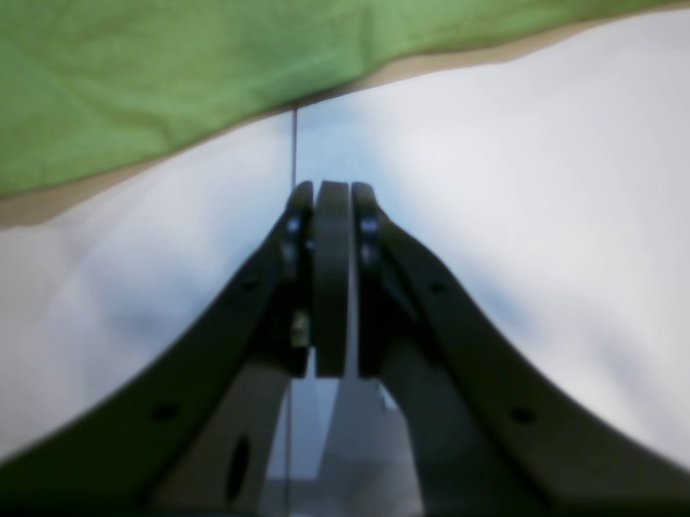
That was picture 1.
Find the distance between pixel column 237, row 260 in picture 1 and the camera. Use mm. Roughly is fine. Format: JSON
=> {"answer_mm": 178}
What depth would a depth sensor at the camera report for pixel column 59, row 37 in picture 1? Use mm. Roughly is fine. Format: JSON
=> {"answer_mm": 184}
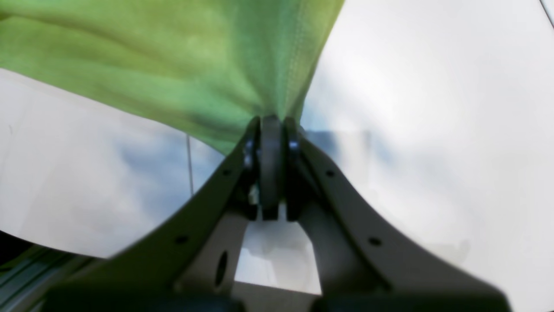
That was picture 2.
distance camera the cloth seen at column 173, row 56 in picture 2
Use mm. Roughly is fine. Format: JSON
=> {"answer_mm": 121}
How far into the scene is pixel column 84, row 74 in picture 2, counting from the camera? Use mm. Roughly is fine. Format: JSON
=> {"answer_mm": 131}
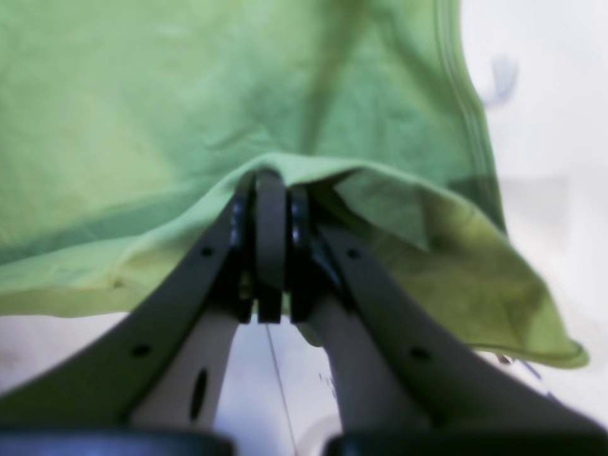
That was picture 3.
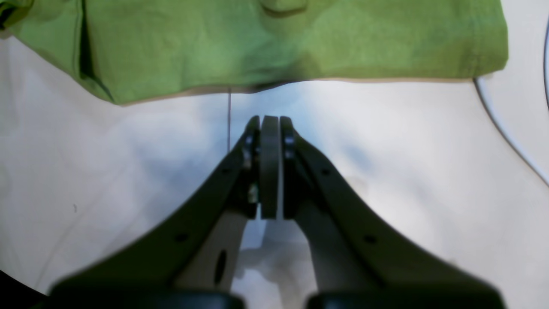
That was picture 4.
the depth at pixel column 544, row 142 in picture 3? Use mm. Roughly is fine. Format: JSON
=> {"answer_mm": 152}
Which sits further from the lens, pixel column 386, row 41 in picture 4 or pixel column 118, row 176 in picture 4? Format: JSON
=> {"answer": "pixel column 118, row 176 in picture 4"}
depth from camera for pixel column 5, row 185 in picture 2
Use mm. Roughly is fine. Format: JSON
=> {"answer_mm": 184}
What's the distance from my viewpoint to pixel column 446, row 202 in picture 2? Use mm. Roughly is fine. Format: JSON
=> {"answer_mm": 130}
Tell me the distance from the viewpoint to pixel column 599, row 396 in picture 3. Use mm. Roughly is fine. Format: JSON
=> {"answer_mm": 171}
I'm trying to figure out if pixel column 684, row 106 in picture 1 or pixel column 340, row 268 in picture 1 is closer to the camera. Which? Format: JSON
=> {"answer": "pixel column 340, row 268 in picture 1"}
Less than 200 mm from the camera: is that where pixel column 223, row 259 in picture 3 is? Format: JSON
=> {"answer": true}
